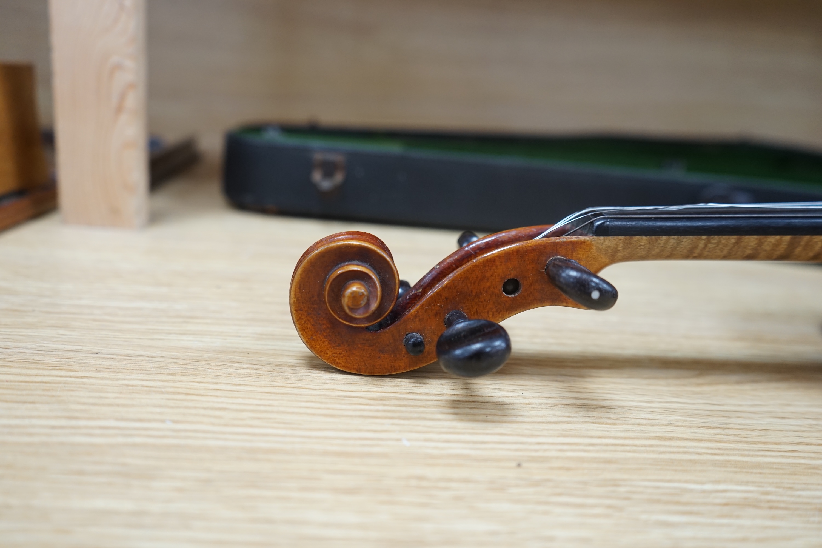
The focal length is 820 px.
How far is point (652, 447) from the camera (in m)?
0.288
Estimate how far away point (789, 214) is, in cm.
32.9
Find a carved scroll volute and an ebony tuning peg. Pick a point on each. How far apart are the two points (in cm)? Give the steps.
Carved scroll volute: at (343, 284), depth ≈ 29.1 cm
Ebony tuning peg: at (581, 284), depth ≈ 27.1 cm
Offset across the image ≈ 8.0 cm
Depth offset = 29.1 − 27.1 = 2.0 cm
Straight-line distance = √(offset across the image² + depth offset²) = √(8.0² + 2.0²) = 8.2 cm
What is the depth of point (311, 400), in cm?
29.7
